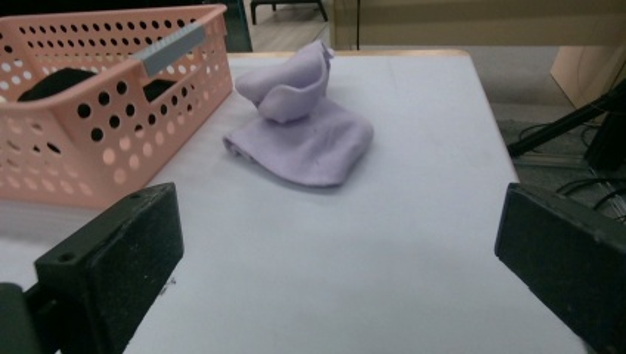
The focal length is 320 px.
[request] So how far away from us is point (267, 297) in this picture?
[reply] About 6 inches.
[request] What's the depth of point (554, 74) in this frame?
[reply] About 68 inches.
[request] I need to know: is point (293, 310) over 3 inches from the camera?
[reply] Yep.
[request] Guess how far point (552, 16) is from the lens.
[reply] About 48 inches.
